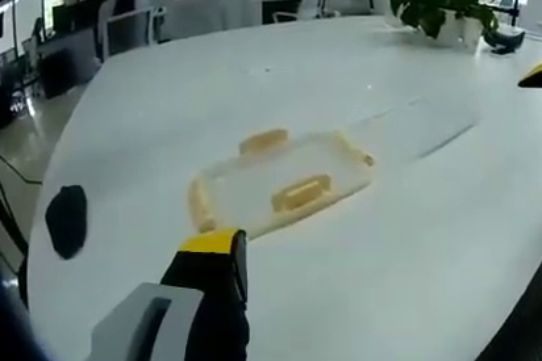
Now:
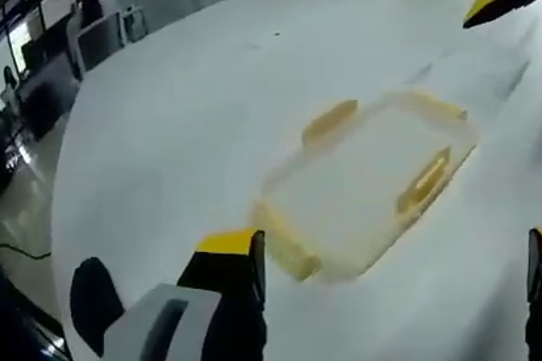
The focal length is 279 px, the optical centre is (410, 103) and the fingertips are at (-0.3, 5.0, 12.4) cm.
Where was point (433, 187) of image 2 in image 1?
[308, 202]
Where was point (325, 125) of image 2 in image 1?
[258, 144]
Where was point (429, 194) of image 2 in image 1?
[304, 207]
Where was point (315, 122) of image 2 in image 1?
[249, 139]
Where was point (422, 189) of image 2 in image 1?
[294, 199]
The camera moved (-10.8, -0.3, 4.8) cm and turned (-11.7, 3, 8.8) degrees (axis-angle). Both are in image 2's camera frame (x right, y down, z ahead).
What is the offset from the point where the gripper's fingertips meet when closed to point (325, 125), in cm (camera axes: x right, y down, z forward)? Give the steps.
Match in image 1: (258, 144)
Lens distortion: too large to triangulate
Depth: about 23.1 cm
Right of the camera: about -7.2 cm
Down from the camera: about 1.9 cm
Offset = (right, down, depth) - fingertips = (-7.2, 1.9, 23.1) - (-0.3, 5.0, 12.4) = (-6.9, -3.1, 10.7) cm
Is that point where the fingertips would close? no
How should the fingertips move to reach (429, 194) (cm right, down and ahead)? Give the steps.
Match in image 1: (304, 207)
Lens distortion: too large to triangulate
Depth: about 18.8 cm
Right of the camera: about 1.4 cm
Down from the camera: about 6.5 cm
Offset = (right, down, depth) - fingertips = (1.4, 6.5, 18.8) - (-0.3, 5.0, 12.4) = (1.7, 1.5, 6.4) cm
Is that point where the fingertips would close? no
